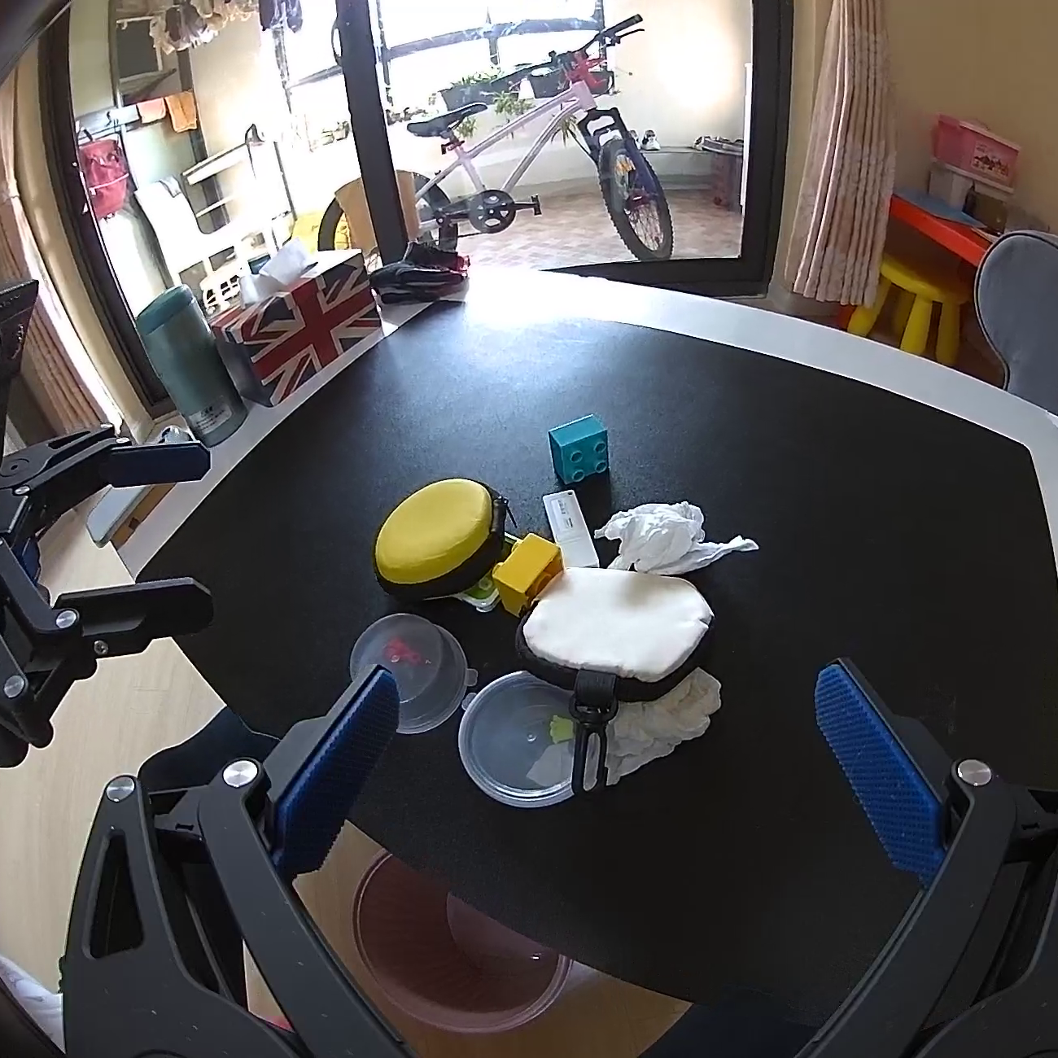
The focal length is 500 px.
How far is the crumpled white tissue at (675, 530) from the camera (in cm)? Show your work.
Real span ≈ 3.8 cm
Edge pixels: (674, 504), (678, 576)
Apparent span = √((678 - 674)² + (576 - 504)²) = 72 px
Depth = focal length × real span / apparent span = 500 × 3.8 / 72 = 26.4 cm
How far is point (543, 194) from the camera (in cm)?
144.5
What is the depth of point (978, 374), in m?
1.142
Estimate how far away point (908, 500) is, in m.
0.293
